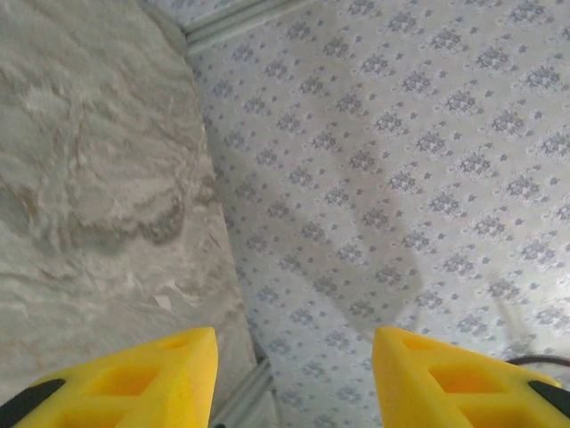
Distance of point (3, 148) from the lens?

33.9 centimeters

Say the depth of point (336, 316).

72.4 centimeters

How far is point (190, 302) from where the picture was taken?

55.9 centimeters

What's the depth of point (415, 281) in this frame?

67.3 centimeters

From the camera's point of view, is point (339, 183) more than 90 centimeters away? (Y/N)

N

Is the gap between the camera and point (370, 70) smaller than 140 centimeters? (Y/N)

Y

